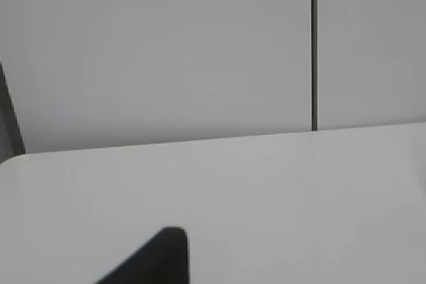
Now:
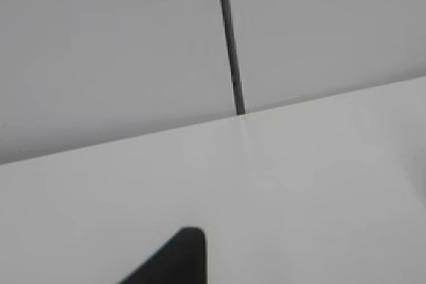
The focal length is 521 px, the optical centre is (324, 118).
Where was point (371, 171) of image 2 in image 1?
out of view
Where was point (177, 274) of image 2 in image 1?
on the gripper
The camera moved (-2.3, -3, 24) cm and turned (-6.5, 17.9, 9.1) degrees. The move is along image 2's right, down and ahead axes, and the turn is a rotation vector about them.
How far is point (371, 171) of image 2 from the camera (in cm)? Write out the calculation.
In image 1: out of view, so can't triangulate
Depth ≈ 44.1 cm
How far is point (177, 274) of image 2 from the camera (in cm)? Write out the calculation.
In image 1: it moves with the camera, so can't triangulate
Depth ≈ 9.6 cm
